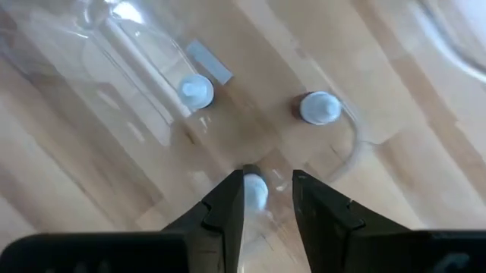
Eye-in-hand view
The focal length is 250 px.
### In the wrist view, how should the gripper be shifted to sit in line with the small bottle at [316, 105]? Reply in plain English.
The move is 2cm right and 3cm up.

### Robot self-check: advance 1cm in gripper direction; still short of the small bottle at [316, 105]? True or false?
True

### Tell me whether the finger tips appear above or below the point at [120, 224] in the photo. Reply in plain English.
The finger tips appear above the point at [120, 224] in the photo.

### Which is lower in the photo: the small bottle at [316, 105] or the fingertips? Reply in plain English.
The fingertips are lower in the photo.

